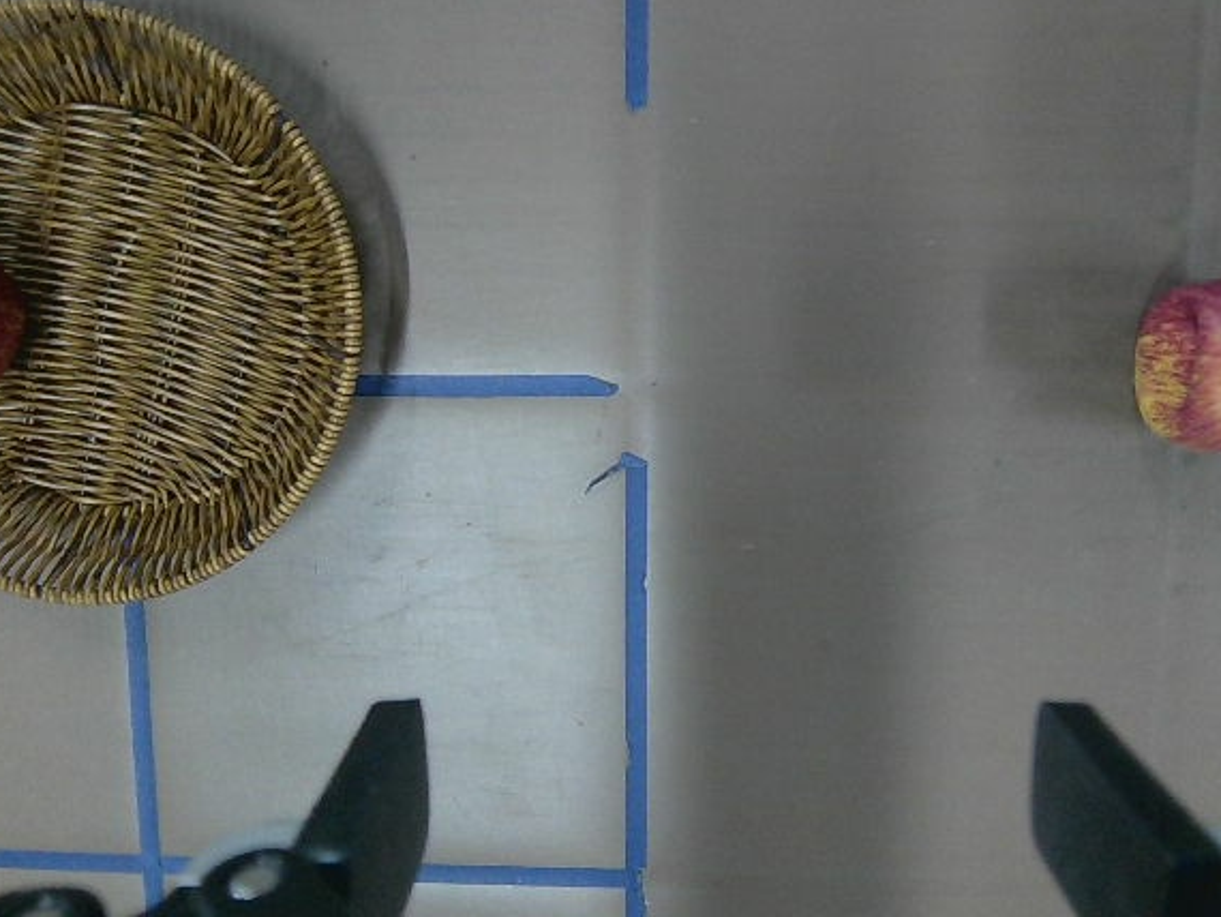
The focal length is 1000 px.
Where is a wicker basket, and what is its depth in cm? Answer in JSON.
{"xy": [161, 215], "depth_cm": 43.5}
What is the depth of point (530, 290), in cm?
44.0
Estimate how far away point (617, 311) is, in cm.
44.0
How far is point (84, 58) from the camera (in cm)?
41.5
